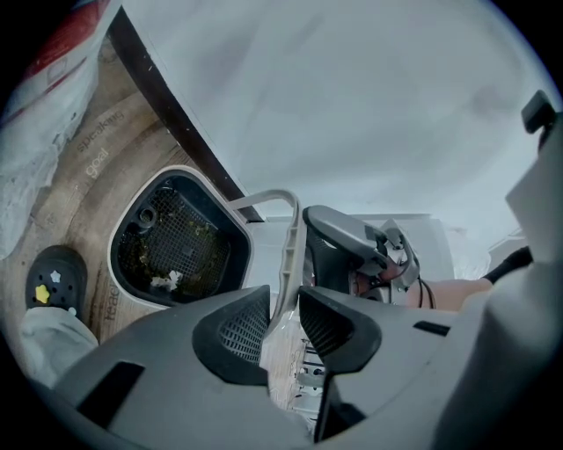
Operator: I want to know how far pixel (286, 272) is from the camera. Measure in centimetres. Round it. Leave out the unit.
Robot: 11
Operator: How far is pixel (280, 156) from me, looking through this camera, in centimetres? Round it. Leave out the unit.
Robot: 30
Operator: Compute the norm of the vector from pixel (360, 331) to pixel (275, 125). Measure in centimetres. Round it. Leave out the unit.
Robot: 32
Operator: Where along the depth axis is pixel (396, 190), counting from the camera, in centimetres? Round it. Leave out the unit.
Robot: 32
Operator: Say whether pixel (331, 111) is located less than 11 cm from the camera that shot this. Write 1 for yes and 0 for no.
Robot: 0
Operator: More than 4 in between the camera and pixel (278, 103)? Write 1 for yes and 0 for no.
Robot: 1
